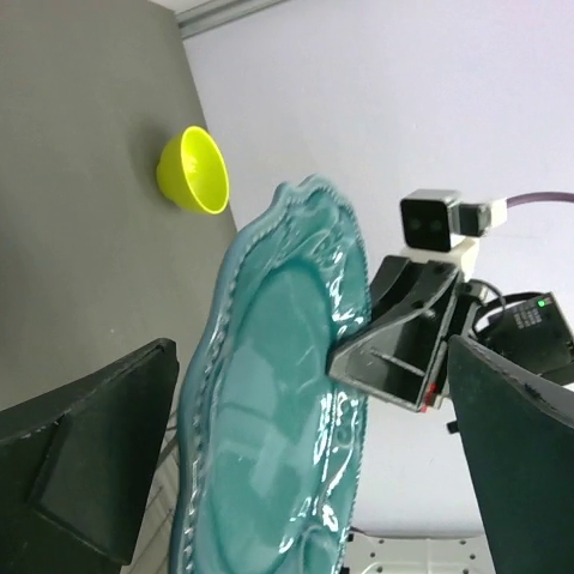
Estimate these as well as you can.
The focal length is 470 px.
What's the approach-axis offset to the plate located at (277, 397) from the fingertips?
0.6 in.
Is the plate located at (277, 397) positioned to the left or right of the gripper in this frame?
Left.
